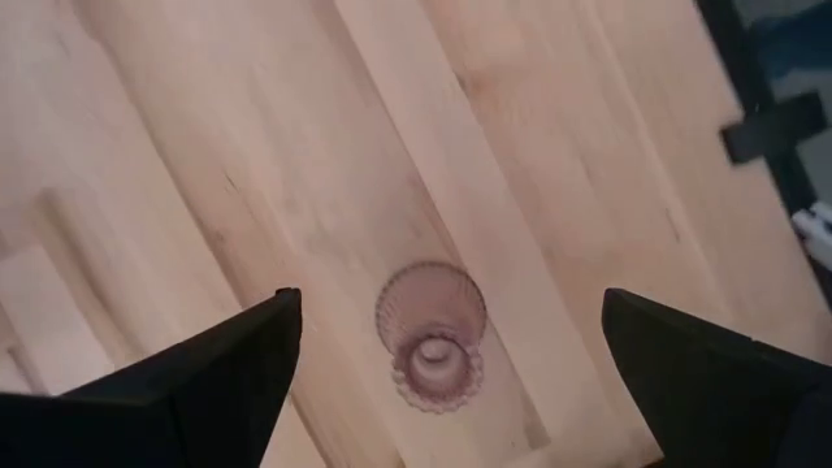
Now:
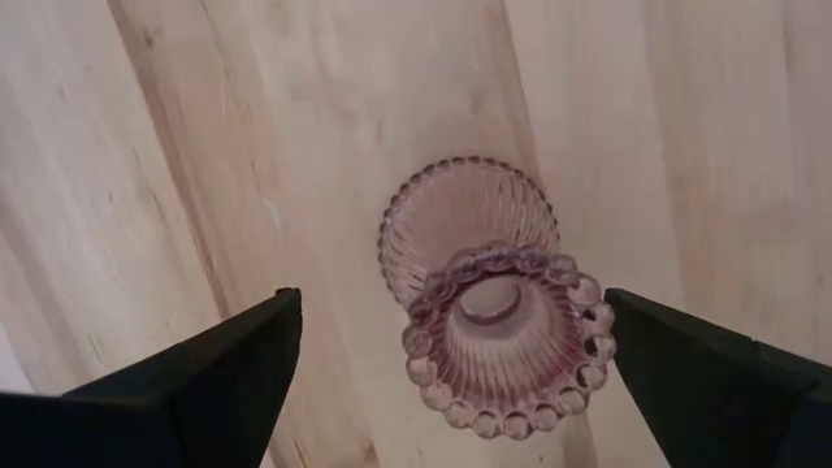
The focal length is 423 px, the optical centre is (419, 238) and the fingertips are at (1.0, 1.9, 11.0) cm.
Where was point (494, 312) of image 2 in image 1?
[439, 356]
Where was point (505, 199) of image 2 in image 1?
[445, 285]
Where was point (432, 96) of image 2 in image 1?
[389, 233]
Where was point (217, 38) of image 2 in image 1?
[259, 224]
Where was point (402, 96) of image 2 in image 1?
[372, 237]
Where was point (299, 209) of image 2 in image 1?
[325, 316]
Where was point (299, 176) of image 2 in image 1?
[321, 296]
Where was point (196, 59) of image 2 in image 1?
[249, 241]
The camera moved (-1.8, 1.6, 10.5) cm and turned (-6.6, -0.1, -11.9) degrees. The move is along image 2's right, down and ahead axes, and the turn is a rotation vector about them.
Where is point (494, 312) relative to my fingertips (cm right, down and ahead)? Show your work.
Same point in image 1: (439, 356)
Lens distortion: small
Without the rotation = (439, 356) rotated by (6.6, 0.1, 11.9) degrees = (420, 307)
Parallax in x = 420 - 494 = -74 px
Pixels from centre = 420 - 419 = 1 px
Depth = (focal length * move right - pixels from centre * move ahead) / parallax = (423 * (-1.8) - 1 * 10.5) / (-74) = (-761.4 - 10.5) / (-74) = -771.9 / (-74) = 10.4 cm
Right of the camera = (x - centre x) * depth / focal length = (494 - 419) * 10.4 / 423 = 1.8 cm
Down from the camera = (y - centre y) * depth / focal length = (312 - 238) * 10.4 / 423 = 1.8 cm
Offset = (right, down, depth) - fingertips = (1.8, 1.8, 10.4) - (1.0, 1.9, 11.0) = (0.8, -0.1, -0.6) cm
Between the fingers? yes
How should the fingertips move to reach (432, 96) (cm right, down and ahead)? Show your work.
Same point in image 1: (389, 233)
Lens distortion: small
Without the rotation = (389, 233) rotated by (6.6, 0.1, 11.9) degrees = (396, 178)
Parallax in y = 178 - 96 = 82 px
Pixels from centre = 178 - 238 = -60 px
Depth = (focal length * move down - pixels from centre * move ahead) / parallax = (423 * 1.6 - (-60) * 10.5) / 82 = (676.8 - (-630)) / 82 = 1306.8 / 82 = 15.9 cm
Right of the camera = (x - centre x) * depth / focal length = (432 - 419) * 15.9 / 423 = 0.5 cm
Down from the camera = (y - centre y) * depth / focal length = (96 - 238) * 15.9 / 423 = -5.3 cm
Offset = (right, down, depth) - fingertips = (0.5, -5.3, 15.9) - (1.0, 1.9, 11.0) = (-0.5, -7.2, 4.9) cm
Between the fingers? no
